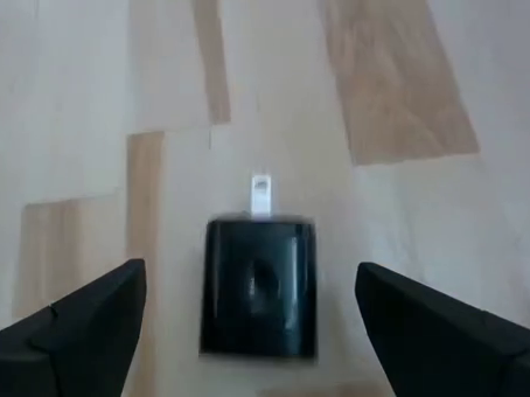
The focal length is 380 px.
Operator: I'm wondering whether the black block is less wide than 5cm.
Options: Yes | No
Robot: Yes
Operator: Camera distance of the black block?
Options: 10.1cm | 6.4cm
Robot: 10.1cm
